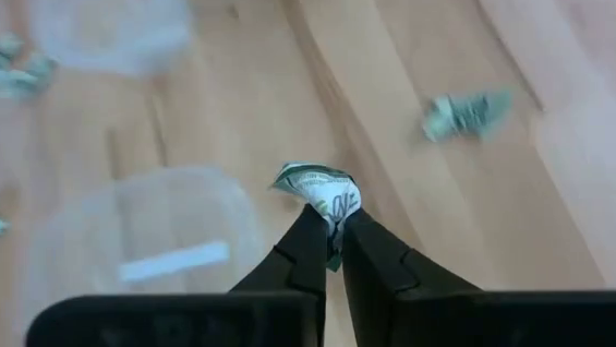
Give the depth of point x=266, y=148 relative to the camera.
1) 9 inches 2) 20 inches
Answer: 1
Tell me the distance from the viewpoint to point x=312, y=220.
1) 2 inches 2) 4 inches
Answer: 2
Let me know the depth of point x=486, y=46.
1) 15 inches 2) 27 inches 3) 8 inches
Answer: 3
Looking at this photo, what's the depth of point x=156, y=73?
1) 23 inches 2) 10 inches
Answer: 2
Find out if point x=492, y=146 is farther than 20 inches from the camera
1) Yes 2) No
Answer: 2
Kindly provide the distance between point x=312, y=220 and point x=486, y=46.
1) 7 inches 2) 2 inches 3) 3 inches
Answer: 1
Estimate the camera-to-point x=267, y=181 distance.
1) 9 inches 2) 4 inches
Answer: 1
